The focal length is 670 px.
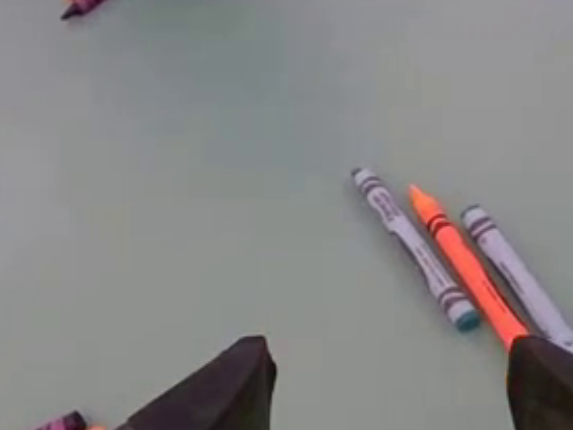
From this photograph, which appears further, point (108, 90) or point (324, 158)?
point (108, 90)

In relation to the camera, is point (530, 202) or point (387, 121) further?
point (387, 121)

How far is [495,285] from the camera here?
224mm

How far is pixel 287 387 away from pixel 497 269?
0.085 m

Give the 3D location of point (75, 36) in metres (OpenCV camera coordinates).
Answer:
(-0.123, -0.104, 0.408)

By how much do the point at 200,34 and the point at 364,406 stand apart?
9.02 inches

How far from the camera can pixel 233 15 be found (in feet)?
1.211

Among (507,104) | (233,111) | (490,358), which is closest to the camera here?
(490,358)

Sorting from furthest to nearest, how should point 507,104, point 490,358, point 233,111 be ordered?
point 233,111, point 507,104, point 490,358

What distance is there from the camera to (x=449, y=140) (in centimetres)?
27.4

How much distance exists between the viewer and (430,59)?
0.302 metres

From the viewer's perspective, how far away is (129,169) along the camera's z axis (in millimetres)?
326

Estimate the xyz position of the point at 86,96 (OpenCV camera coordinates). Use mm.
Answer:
(-106, -63, 370)

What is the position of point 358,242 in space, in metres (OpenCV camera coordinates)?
(0.028, 0.011, 0.260)

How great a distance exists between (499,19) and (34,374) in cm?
25.1

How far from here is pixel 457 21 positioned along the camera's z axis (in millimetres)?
310

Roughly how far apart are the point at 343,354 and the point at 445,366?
0.036 meters

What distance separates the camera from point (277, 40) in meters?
0.345

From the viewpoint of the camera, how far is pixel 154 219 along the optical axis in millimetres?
302

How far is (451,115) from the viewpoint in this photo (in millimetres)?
280

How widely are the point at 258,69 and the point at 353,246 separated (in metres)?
0.120

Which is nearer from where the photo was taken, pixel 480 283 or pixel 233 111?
pixel 480 283

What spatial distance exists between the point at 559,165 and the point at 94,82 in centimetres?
24.8
